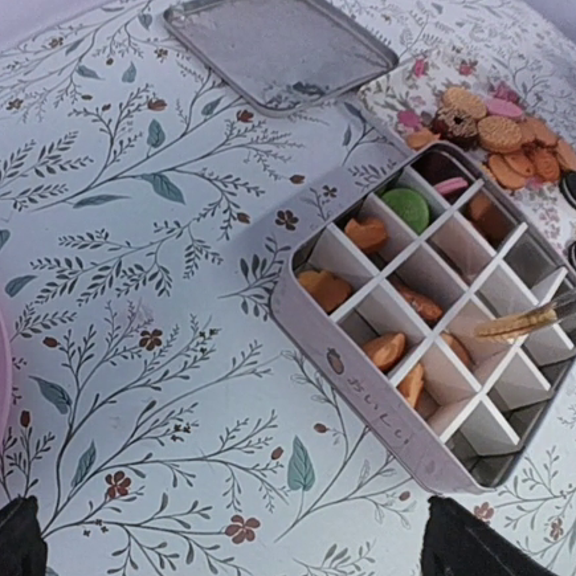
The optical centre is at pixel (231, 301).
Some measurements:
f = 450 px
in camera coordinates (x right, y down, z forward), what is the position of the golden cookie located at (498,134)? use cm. 25.2, -15.7, 35.6
